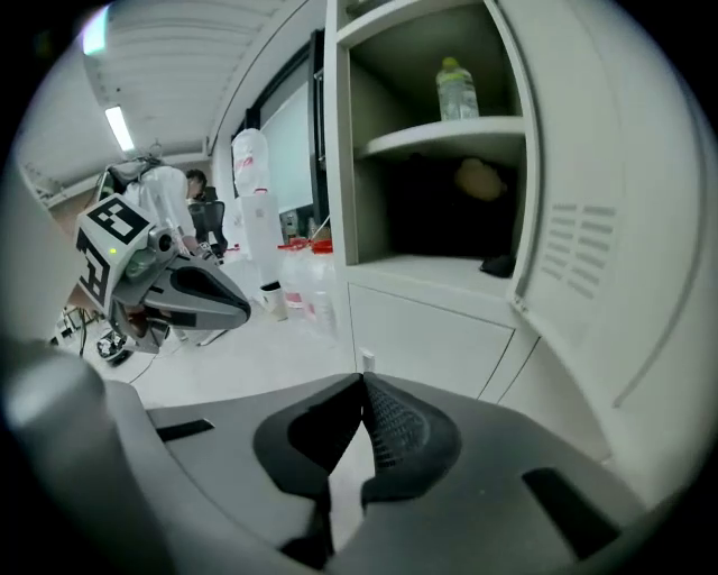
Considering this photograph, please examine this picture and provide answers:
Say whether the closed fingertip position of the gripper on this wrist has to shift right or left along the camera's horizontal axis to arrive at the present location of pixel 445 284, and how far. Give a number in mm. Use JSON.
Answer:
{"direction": "right", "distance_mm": 118}

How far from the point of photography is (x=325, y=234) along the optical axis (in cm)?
127.5

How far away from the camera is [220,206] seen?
5.758 feet

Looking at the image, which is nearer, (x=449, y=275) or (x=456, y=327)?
(x=456, y=327)

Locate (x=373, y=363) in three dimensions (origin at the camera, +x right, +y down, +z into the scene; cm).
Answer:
(2.5, 15.5, 34.1)

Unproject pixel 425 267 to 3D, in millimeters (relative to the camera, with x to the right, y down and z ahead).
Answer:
(113, -38, 286)

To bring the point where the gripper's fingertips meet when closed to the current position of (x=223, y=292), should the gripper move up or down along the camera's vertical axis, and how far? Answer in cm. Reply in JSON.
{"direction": "up", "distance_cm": 5.0}

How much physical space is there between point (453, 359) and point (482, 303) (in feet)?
0.316

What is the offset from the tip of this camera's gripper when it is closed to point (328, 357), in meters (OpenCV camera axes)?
(-0.147, 0.264, 0.650)

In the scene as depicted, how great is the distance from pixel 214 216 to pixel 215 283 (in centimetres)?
253.6

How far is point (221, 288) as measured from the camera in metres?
0.156

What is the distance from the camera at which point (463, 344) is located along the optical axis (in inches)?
7.98

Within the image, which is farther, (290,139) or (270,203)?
(290,139)

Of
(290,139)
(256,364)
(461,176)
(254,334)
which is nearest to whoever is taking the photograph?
(461,176)

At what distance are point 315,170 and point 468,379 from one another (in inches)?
62.18

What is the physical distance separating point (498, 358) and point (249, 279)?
159.5 centimetres

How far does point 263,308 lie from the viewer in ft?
4.201

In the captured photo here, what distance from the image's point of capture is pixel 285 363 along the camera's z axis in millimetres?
743

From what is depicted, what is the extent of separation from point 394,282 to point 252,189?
1.387 m

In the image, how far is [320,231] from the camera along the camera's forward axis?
49.26 inches

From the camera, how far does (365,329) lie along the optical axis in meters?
0.322

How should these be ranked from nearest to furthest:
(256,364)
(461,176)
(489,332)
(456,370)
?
(489,332) < (456,370) < (461,176) < (256,364)

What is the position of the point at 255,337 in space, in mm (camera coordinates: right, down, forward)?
(-653, 294, 931)

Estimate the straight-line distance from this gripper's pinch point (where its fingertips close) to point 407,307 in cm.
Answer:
16.0

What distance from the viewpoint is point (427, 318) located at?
0.229m

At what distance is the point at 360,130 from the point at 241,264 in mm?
1431

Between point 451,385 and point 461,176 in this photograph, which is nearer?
point 451,385
